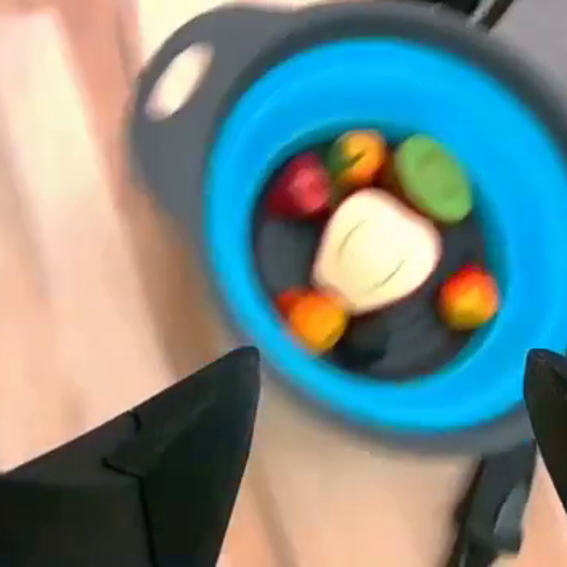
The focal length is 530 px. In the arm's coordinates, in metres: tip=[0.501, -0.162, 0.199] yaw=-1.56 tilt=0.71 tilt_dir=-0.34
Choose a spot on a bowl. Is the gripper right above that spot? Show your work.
Bowl: at (535, 325)
Spot straight below the gripper: (310, 399)
Error right in the image ≈ 0.118 m
Error up in the image ≈ 0.041 m
Image right, in the arm's axes = (cos(yaw), sin(yaw)) = (cos(-1.56), sin(-1.56)) = (0.011, -1.000)
Image up, in the arm's axes = (-sin(yaw), cos(yaw)) = (1.000, 0.011)
Move = error right × image right + error up × image up = 0.118 × (0.011, -1.000) + 0.041 × (1.000, 0.011) = (0.042, -0.118) m
Target = tip + move = (0.501, -0.162) + (0.042, -0.118) = (0.543, -0.280) m
Length of the move = √(0.042² + (-0.118)²) = 0.125 m
Lined up (within 0.02 m)? 0.125 ≥ 0.02, so no
